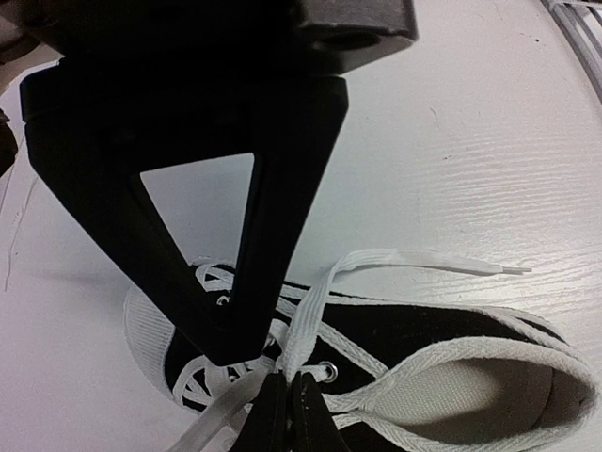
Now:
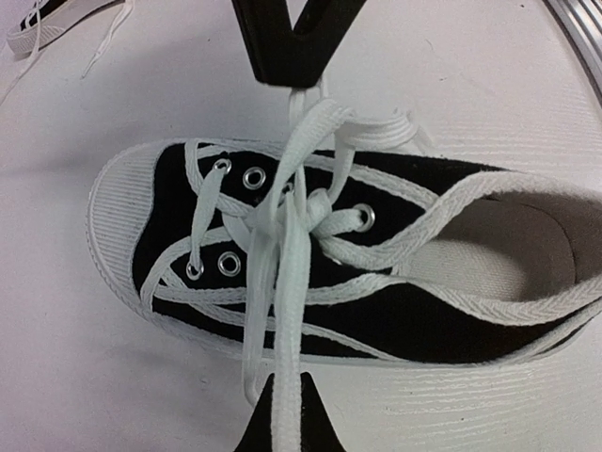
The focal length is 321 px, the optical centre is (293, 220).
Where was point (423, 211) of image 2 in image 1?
[374, 379]
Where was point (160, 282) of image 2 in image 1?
[186, 387]
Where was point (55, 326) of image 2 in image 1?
[108, 393]
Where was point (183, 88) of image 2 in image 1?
[197, 182]
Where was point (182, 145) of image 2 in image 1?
[193, 269]
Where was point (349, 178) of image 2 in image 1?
[318, 337]
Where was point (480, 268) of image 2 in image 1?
[454, 381]
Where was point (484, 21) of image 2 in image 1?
[495, 70]
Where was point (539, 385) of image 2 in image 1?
out of view
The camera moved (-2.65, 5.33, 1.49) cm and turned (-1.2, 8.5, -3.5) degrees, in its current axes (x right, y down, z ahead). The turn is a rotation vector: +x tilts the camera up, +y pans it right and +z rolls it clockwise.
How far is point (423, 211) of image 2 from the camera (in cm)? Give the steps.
Same point in image 1: (374, 379)
Lens distortion: too large to triangulate
Depth ≈ 8.3 cm
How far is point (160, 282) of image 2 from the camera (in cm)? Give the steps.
Same point in image 1: (186, 387)
Lens distortion: too large to triangulate
Depth ≈ 11.8 cm
